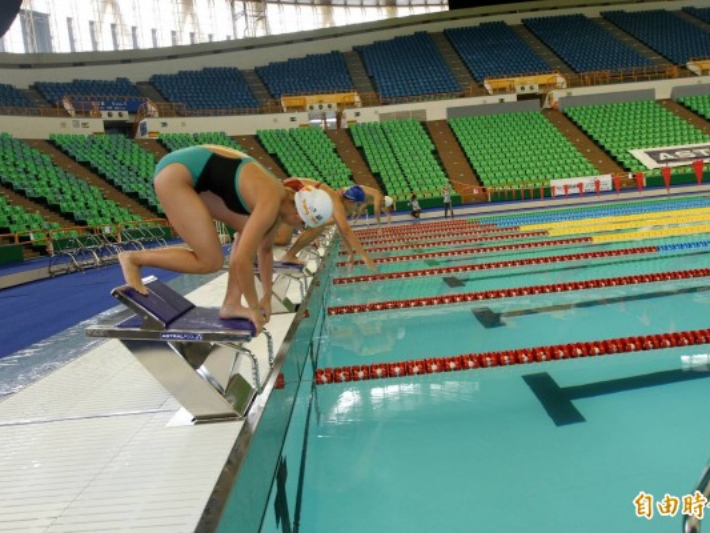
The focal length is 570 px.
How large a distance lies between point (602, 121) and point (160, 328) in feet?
79.0

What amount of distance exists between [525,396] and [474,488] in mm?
1021

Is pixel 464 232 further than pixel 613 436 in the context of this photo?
Yes

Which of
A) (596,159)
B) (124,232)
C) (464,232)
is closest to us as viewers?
(464,232)

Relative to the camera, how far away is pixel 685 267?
617cm

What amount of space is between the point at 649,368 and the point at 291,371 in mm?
2146

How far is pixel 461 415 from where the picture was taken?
2.96 meters

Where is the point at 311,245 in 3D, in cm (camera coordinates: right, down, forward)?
(-56, -27, 726)

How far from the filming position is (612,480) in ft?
7.27

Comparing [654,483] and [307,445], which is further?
[307,445]

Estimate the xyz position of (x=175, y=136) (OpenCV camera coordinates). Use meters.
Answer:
(-7.21, -5.21, 22.68)

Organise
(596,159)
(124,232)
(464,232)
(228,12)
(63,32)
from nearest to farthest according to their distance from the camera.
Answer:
1. (464,232)
2. (124,232)
3. (596,159)
4. (63,32)
5. (228,12)

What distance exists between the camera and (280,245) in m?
5.51

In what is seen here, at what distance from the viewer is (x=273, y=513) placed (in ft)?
6.65

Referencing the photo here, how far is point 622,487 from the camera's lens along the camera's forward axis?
216 cm

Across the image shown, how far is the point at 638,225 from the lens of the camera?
992cm

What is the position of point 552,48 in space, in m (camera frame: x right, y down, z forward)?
(10.01, -11.06, 28.79)

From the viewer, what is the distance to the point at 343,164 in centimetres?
2181

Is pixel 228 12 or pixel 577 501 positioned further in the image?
pixel 228 12

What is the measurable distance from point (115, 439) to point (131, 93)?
25.9m

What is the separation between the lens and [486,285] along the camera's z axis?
6.40m

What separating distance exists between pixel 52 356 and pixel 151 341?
215 cm

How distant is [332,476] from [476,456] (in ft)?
2.10
